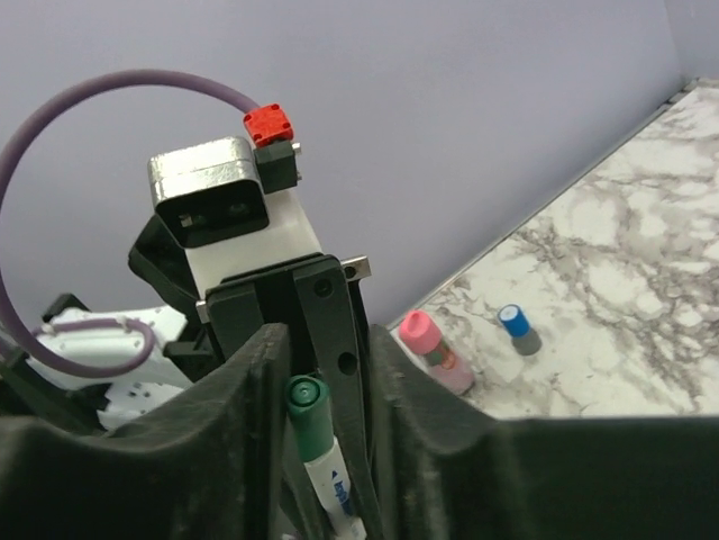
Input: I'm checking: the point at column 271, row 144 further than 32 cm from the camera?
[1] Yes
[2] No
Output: 2
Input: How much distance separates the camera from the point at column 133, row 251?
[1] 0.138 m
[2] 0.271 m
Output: 2
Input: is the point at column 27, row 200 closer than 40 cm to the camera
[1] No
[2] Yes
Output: 1
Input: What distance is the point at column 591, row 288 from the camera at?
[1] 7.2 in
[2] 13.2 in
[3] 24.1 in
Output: 3
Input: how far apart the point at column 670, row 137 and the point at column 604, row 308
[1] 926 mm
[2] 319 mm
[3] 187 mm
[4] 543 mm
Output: 2
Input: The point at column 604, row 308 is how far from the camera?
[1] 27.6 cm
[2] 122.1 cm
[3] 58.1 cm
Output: 3
